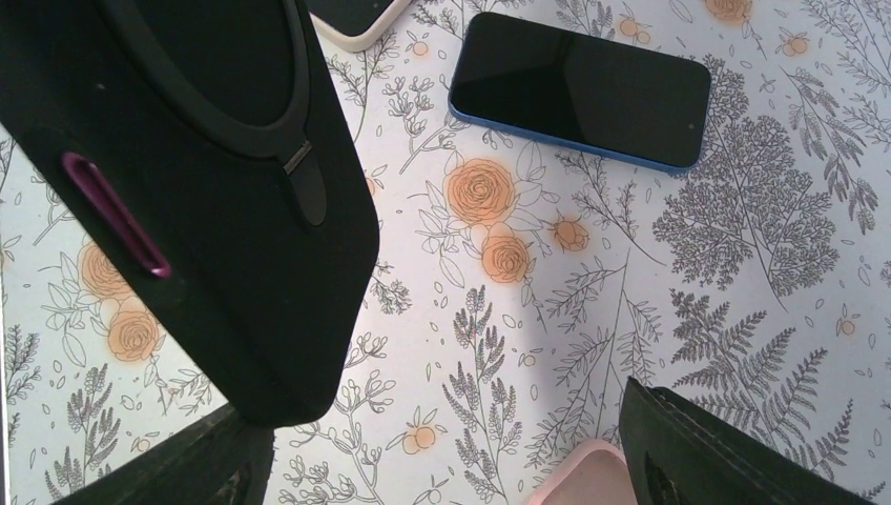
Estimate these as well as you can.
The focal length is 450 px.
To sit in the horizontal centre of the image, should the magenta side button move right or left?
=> right
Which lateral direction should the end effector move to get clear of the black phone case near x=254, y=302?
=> right
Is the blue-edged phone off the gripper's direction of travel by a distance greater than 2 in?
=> yes
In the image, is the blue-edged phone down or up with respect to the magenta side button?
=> up
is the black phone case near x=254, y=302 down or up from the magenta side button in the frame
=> down
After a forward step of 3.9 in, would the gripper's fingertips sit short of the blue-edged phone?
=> yes
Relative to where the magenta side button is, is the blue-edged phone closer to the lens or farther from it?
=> farther
